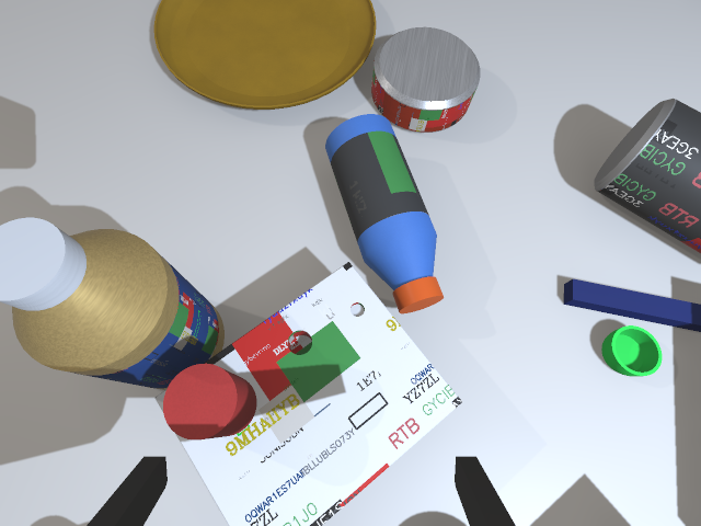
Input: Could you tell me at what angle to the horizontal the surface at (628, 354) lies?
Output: 0 deg
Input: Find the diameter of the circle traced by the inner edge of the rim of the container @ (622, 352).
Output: 28 mm
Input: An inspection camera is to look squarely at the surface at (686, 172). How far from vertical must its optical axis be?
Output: 45 deg
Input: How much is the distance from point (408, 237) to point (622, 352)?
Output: 170 mm
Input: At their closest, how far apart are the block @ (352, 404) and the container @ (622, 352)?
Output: 117 mm
